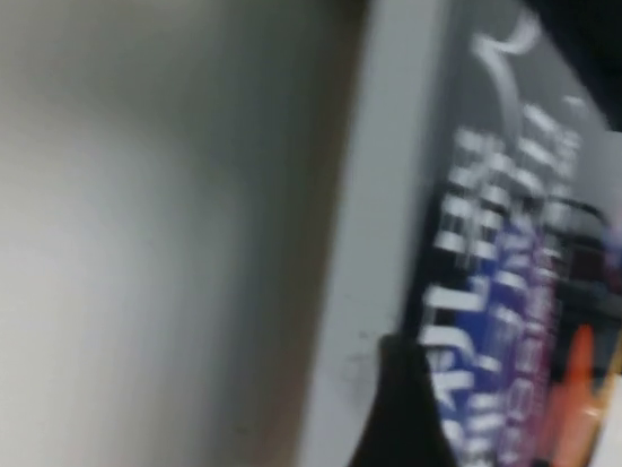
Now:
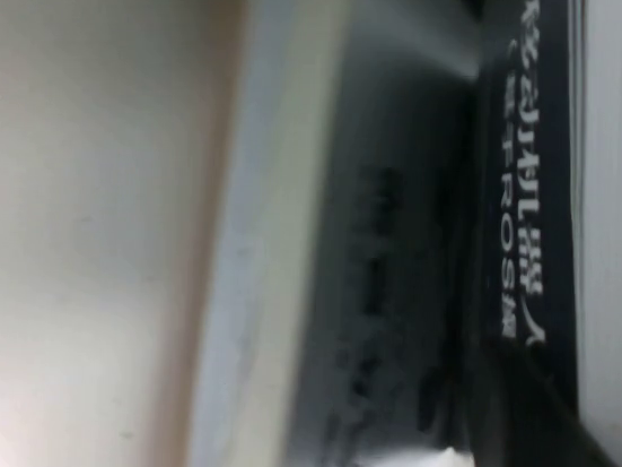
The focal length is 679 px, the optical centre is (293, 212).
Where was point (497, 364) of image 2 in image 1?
on the gripper
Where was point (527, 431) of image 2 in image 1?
on the gripper
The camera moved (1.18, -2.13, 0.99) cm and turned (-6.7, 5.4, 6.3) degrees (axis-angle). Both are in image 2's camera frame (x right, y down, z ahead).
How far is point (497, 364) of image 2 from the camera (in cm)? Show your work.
In image 1: it moves with the camera, so can't triangulate
Depth by eye: about 10.0 cm
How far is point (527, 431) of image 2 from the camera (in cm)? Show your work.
In image 1: it moves with the camera, so can't triangulate
Depth by eye: about 8.2 cm
